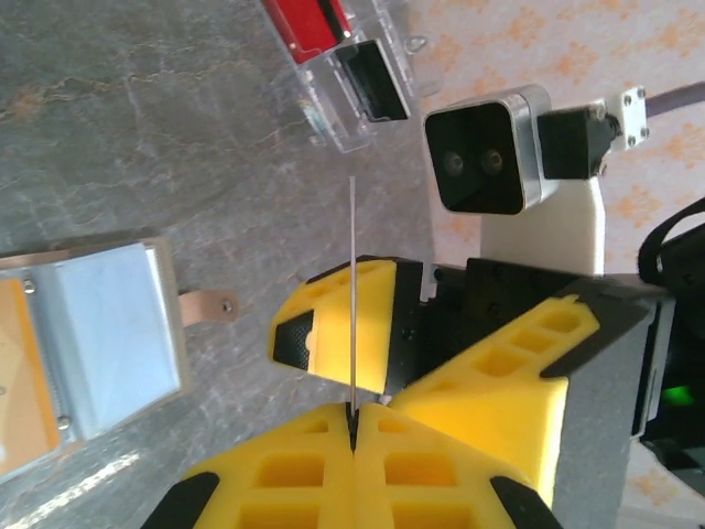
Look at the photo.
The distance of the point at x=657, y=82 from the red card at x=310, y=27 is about 48 cm.
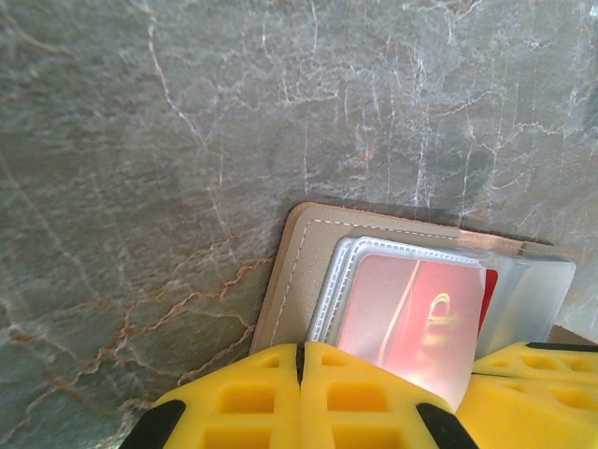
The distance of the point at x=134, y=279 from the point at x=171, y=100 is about 3 cm.
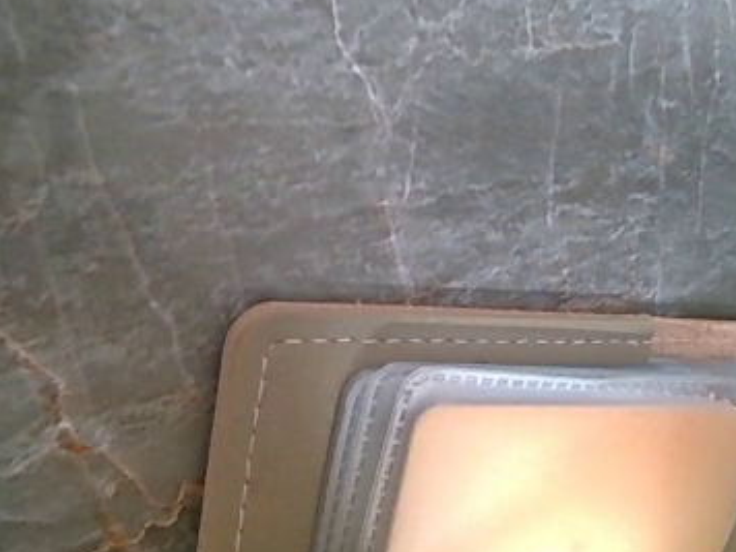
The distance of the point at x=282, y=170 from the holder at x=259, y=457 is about 3 cm.
